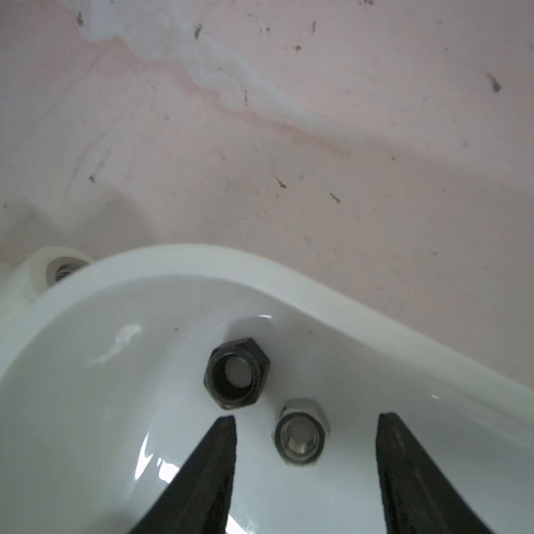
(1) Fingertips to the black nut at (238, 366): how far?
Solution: 3 centimeters
